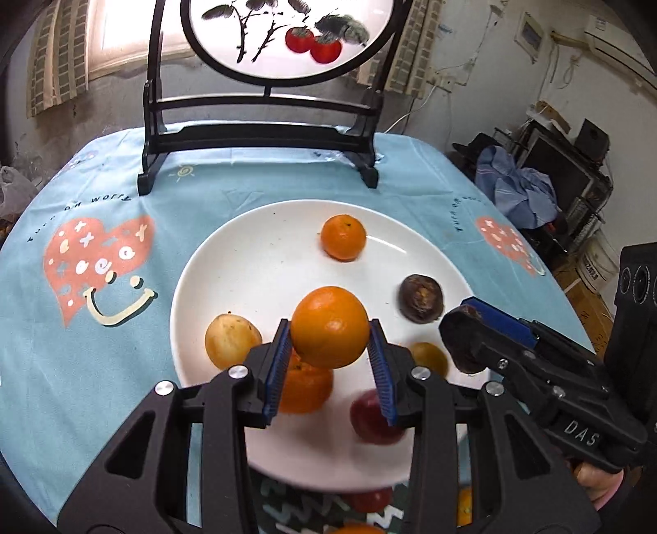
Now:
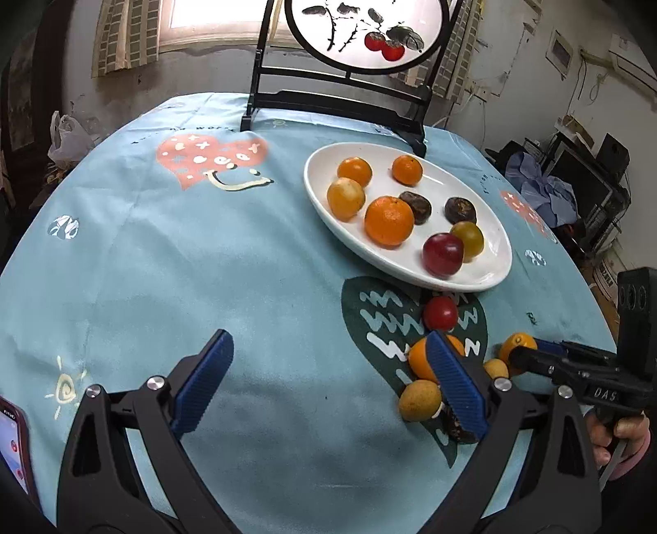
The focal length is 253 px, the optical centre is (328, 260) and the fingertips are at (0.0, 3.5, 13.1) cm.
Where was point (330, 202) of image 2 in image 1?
[209, 356]
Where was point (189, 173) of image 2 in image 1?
[70, 296]
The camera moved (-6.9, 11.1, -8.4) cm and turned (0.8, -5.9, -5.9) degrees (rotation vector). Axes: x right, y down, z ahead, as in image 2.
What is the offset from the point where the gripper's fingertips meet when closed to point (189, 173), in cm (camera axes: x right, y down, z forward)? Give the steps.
Match in image 1: (70, 296)
Lens distortion: too large to triangulate
Depth by eye ≈ 24.7 cm
Right of the camera ≈ -16.0 cm
Down from the camera ≈ -10.0 cm
From the fingertips = (right, down, depth) − fingertips = (-16.0, -10.0, 24.7) − (0.0, 3.5, 13.1) = (-16.0, -13.5, 11.6) cm
Would the fingertips close on that exact spot? no
